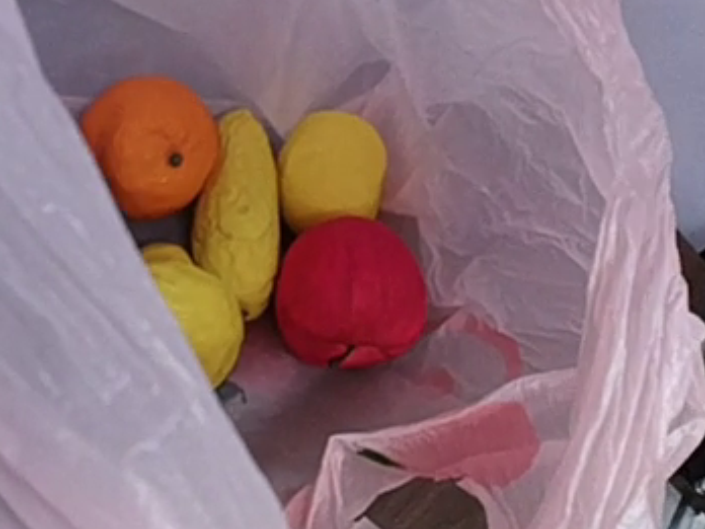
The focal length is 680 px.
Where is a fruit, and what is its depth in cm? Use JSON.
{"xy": [148, 128], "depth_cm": 31.8}
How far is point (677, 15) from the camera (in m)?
0.541
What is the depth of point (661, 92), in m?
0.583
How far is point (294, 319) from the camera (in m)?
0.329
